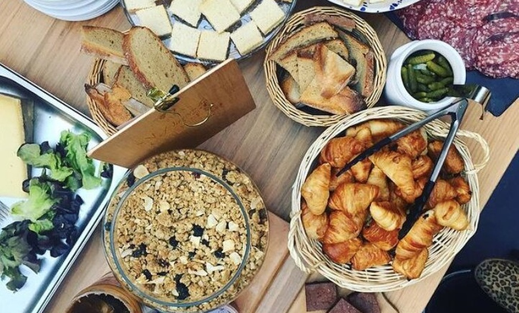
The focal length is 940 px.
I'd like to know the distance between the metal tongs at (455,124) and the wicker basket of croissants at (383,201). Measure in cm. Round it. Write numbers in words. Sixteen centimetres.
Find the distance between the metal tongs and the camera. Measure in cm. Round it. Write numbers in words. One hundred forty-three centimetres.
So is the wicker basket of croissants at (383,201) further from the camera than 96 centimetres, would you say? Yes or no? Yes.
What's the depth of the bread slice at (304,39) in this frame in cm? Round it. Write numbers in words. One hundred fifty-four centimetres.
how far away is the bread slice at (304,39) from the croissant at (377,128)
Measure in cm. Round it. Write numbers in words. Nineteen centimetres.
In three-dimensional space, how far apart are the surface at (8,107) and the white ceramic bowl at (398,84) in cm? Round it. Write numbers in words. Sixty-five centimetres.
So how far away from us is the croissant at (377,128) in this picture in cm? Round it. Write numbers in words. One hundred forty-nine centimetres.
